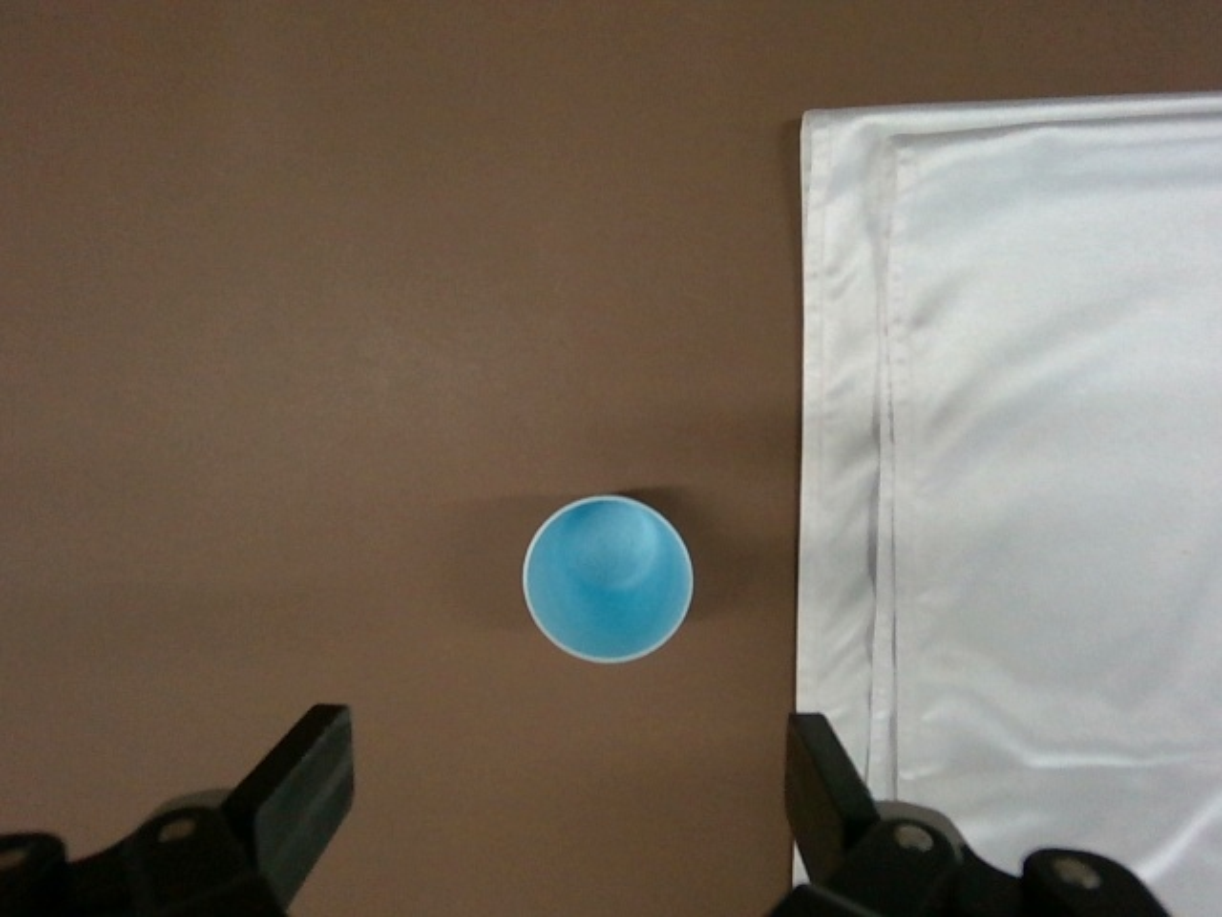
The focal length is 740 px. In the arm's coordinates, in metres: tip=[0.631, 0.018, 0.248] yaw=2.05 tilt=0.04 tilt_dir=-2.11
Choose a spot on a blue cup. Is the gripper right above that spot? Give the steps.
Blue cup: pixel (608, 564)
Going straight down, the gripper lands at: (608, 553)
Error right in the image ≈ 0.000 m
Error up in the image ≈ -0.007 m
Image right, in the arm's axes = (cos(yaw), sin(yaw)) = (cos(2.05), sin(2.05)) = (-0.461, 0.887)
Image up, in the arm's axes = (-sin(yaw), cos(yaw)) = (-0.887, -0.461)
Move = error right × image right + error up × image up = 0.000 × (-0.461, 0.887) + (-0.007) × (-0.887, -0.461) = (0.006, 0.003) m
Target = tip + move = (0.631, 0.018) + (0.006, 0.003) = (0.637, 0.021) m
Length of the move = √(0.006² + 0.003²) = 0.007 m
Lined up (within 0.02 m)? 0.007 < 0.02, so yes
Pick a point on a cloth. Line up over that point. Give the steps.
Cloth: pixel (1012, 581)
Going straight down, the gripper lands at: (608, 553)
Error right in the image ≈ 0.226 m
Error up in the image ≈ -0.021 m
Image right, in the arm's axes = (cos(yaw), sin(yaw)) = (cos(2.05), sin(2.05)) = (-0.461, 0.887)
Image up, in the arm's axes = (-sin(yaw), cos(yaw)) = (-0.887, -0.461)
Move = error right × image right + error up × image up = 0.226 × (-0.461, 0.887) + (-0.021) × (-0.887, -0.461) = (-0.086, 0.210) m
Target = tip + move = (0.631, 0.018) + (-0.086, 0.210) = (0.545, 0.228) m
Length of the move = √((-0.086)² + 0.210²) = 0.227 m
Lined up before moving (within 0.02 m)? 0.227 ≥ 0.02, so no
